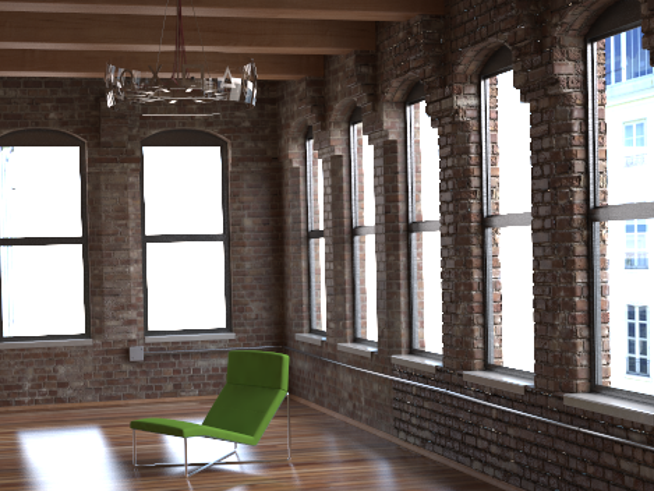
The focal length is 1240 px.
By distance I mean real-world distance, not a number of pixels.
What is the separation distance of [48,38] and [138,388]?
464 cm

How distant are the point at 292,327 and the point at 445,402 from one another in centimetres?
425

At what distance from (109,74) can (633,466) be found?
11.0 ft

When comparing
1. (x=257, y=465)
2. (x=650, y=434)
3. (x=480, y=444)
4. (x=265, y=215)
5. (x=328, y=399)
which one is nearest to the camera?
(x=650, y=434)

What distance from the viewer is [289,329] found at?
1293 centimetres

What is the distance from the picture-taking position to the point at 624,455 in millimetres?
6374

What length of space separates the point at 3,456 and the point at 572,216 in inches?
194

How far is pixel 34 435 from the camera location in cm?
1055

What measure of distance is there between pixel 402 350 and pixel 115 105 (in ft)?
12.9

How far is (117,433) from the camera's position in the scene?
34.8ft

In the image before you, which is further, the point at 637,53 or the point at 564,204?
the point at 564,204

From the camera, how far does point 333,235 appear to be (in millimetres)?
11335

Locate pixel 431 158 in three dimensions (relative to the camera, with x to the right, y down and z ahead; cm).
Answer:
(79, -66, 944)

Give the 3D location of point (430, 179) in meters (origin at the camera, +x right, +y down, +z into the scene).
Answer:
(0.79, -0.50, 9.47)

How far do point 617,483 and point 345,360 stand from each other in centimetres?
478

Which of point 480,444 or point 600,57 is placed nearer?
point 600,57

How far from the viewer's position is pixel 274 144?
1312 centimetres

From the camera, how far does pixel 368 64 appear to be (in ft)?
32.6

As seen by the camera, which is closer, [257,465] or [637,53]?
[637,53]

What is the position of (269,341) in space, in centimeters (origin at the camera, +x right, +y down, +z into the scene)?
(-61, 102, 1312)

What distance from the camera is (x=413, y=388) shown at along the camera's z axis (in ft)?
30.7

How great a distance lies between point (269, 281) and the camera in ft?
43.1

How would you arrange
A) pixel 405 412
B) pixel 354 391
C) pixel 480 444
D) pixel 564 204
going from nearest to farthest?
pixel 564 204 < pixel 480 444 < pixel 405 412 < pixel 354 391
